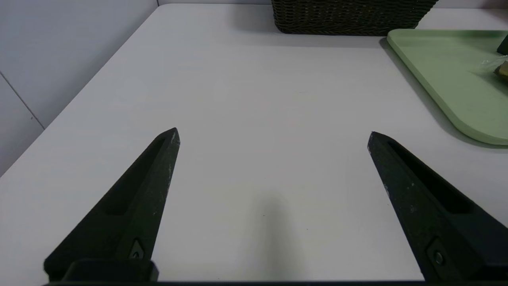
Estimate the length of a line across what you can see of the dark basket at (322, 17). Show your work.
Actual size ≈ 23.5 cm
Edge pixels: (274, 17), (422, 17)
Size in pixels = 422 − 274 = 148 px
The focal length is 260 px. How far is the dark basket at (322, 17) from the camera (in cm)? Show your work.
Depth = focal length × actual size / size in pixels = 260 × 23.5 / 148 = 41.3 cm
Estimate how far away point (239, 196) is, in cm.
20.5
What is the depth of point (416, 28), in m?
0.465
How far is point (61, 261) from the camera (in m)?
0.061
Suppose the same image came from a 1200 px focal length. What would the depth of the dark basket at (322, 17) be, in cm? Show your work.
Depth = focal length × actual size / size in pixels = 1200 × 23.5 / 148 = 190.5 cm
